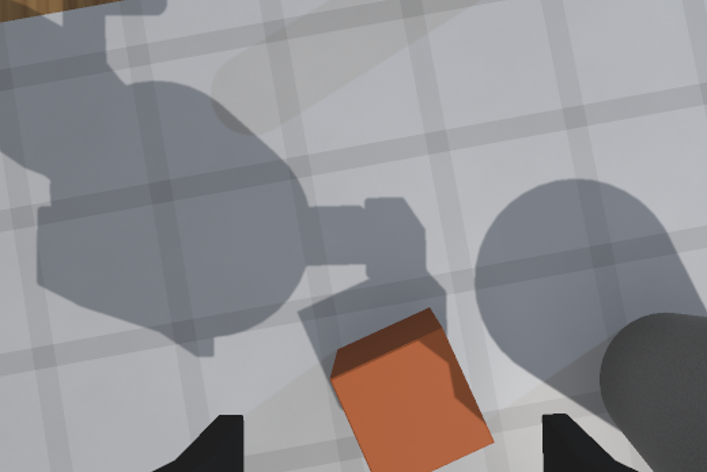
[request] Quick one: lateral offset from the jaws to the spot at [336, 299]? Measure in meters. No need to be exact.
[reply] 0.02 meters to the left
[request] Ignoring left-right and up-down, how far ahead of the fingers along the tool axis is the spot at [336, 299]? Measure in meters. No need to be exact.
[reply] 0.07 meters
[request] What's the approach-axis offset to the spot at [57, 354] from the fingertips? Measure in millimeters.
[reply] 63 millimeters
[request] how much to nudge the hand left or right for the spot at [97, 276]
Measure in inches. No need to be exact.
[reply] 5 inches to the left
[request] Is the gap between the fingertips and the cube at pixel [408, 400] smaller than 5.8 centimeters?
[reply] yes
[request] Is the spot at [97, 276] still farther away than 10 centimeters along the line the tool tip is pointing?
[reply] no
